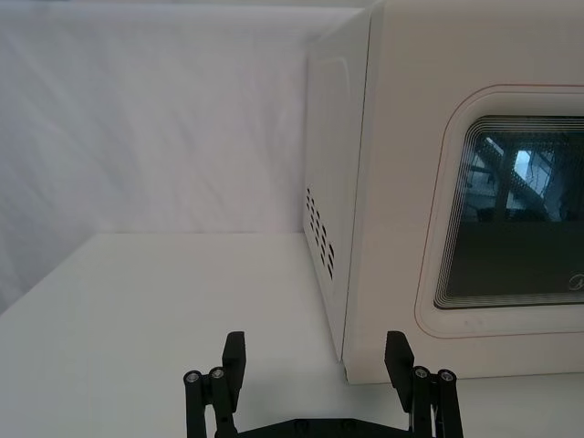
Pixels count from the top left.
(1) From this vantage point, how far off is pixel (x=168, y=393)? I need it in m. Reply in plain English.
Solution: From where the picture was taken, pixel (x=168, y=393) is about 0.258 meters away.
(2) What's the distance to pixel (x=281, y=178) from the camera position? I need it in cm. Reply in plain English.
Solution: From the lens, pixel (x=281, y=178) is about 49.4 centimeters away.
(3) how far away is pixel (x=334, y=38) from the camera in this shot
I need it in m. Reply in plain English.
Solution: From where the picture was taken, pixel (x=334, y=38) is about 0.267 meters away.
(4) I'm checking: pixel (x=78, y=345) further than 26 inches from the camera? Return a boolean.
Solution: False
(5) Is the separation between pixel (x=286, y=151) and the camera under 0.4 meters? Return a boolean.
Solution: False
